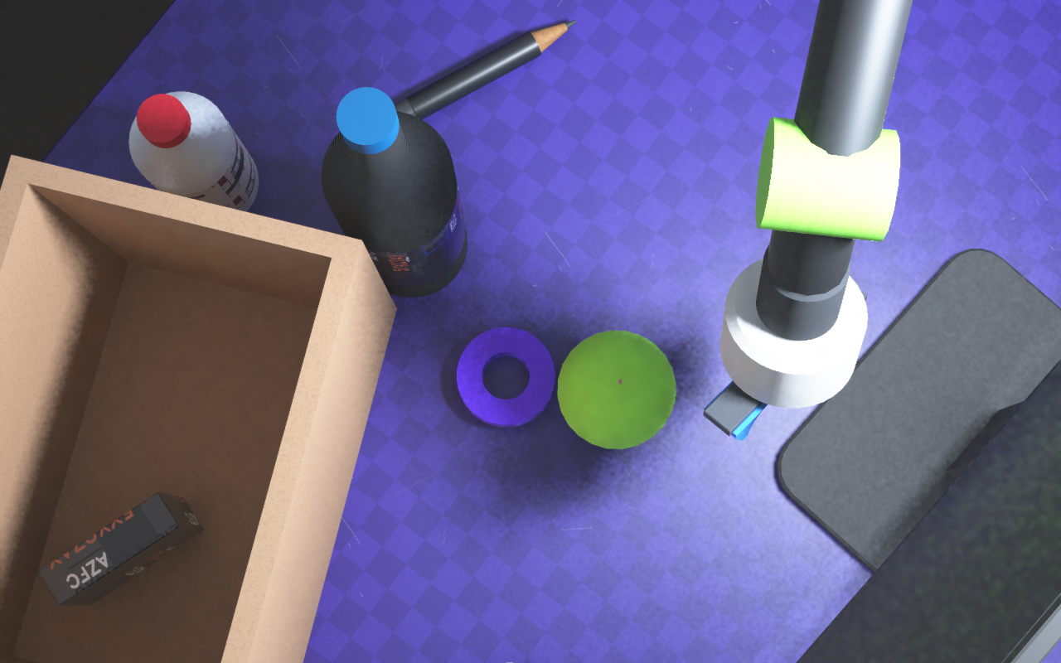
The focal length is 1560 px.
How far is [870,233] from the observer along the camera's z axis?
0.708 m

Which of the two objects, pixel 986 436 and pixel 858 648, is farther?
pixel 986 436

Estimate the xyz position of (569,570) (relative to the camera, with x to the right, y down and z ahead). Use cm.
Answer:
(2.6, 16.0, 104.4)

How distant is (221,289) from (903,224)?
1.545ft

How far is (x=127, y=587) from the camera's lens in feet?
3.411

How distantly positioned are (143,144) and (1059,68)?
62.8cm

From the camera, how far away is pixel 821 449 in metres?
1.046

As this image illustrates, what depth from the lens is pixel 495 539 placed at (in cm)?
104.7

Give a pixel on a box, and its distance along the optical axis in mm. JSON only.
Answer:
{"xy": [120, 550], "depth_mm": 971}

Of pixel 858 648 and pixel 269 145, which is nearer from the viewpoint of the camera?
pixel 858 648

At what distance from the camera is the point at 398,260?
37.28 inches

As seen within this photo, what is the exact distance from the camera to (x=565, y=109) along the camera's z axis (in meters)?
1.093

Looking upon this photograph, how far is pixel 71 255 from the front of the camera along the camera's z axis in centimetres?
95.8

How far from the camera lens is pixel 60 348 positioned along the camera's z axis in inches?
38.57

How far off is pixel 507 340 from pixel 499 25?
0.750 feet

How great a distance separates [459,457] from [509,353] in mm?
78

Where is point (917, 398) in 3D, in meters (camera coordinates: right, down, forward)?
(0.260, 0.045, 1.051)

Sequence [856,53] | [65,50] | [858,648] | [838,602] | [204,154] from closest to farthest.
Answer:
1. [856,53]
2. [858,648]
3. [204,154]
4. [838,602]
5. [65,50]
